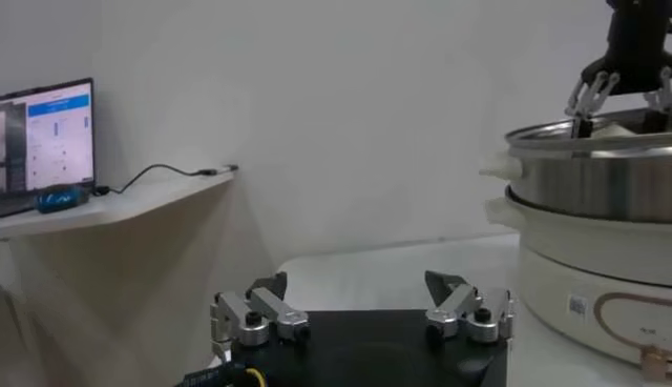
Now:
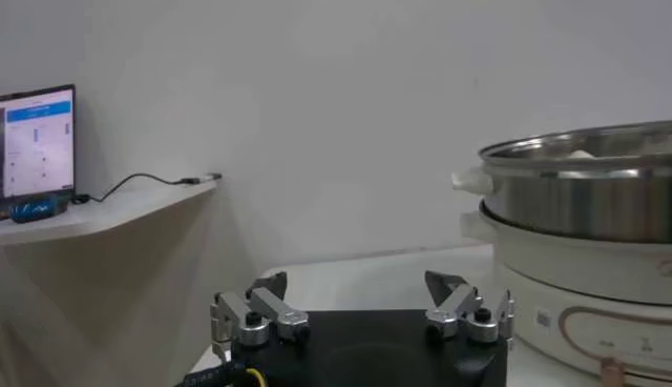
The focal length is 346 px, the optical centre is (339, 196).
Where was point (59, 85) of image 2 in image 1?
[77, 79]
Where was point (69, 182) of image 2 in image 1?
[89, 175]
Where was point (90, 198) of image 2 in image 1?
[110, 190]
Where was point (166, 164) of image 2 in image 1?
[183, 156]
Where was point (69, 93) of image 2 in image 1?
[88, 86]
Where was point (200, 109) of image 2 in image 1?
[215, 100]
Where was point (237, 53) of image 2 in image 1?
[252, 42]
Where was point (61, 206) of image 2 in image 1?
[83, 196]
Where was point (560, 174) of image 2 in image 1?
[593, 153]
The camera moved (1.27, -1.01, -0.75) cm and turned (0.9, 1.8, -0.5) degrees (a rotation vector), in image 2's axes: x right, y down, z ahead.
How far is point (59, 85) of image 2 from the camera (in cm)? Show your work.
Match in image 1: (77, 79)
Lens distortion: small
Without the rotation = (77, 79) rotated by (-0.9, -1.8, 0.5) degrees = (62, 80)
Shift in y = 80 - 85 = -5 px, too small to triangulate
Depth ≈ 77.0 cm
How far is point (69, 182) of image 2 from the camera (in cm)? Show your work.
Match in image 1: (89, 175)
Lens distortion: small
Without the rotation = (89, 175) rotated by (-0.9, -1.8, 0.5) degrees = (72, 178)
Shift in y = 178 - 182 = -4 px, too small to triangulate
Depth ≈ 72.3 cm
